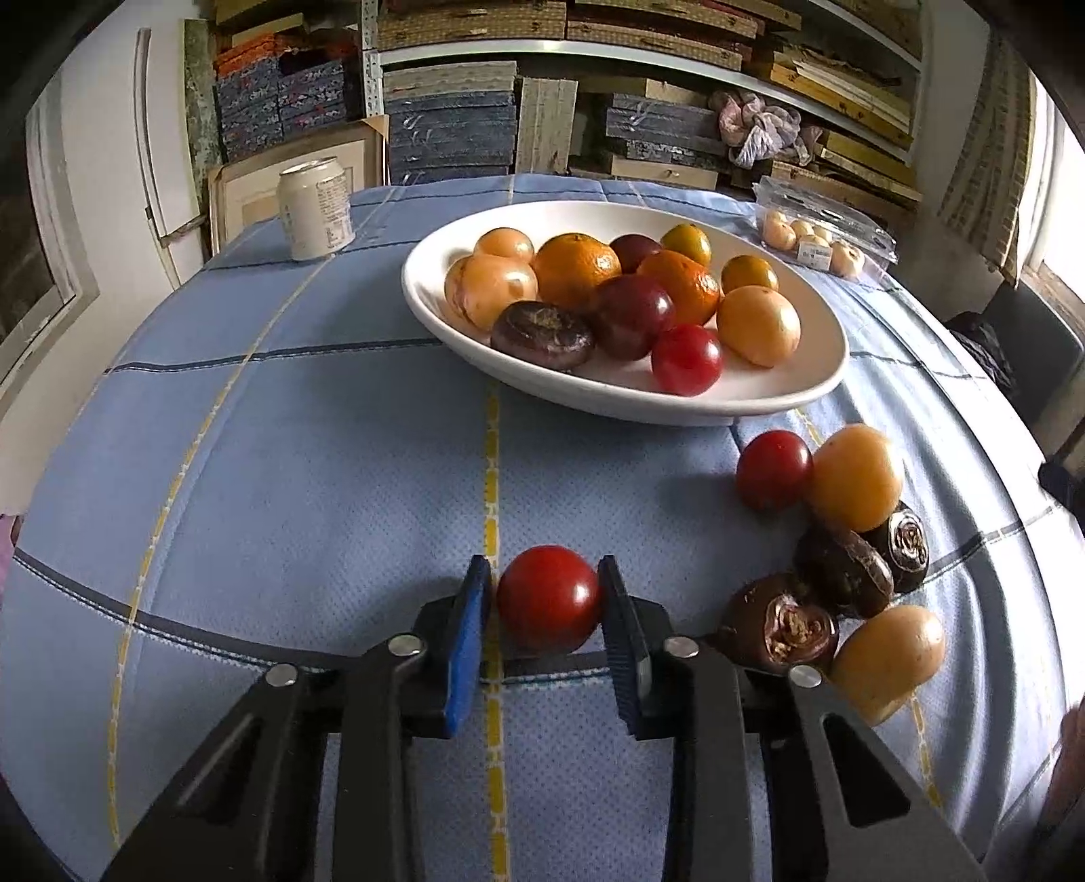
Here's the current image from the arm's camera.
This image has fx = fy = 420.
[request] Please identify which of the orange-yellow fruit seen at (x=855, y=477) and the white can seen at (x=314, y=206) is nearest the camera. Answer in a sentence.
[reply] Of the orange-yellow fruit seen at (x=855, y=477) and the white can seen at (x=314, y=206), the shallower in depth is the orange-yellow fruit.
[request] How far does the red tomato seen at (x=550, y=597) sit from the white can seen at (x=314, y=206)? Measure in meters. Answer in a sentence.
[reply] Measured in 3D, the distance from the white can seen at (x=314, y=206) to the red tomato seen at (x=550, y=597) is 0.351 meters.
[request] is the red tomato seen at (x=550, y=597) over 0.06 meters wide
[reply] Nope.
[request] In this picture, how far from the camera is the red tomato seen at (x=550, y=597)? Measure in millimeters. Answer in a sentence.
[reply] The red tomato seen at (x=550, y=597) has a depth from the camera of 100 millimeters.
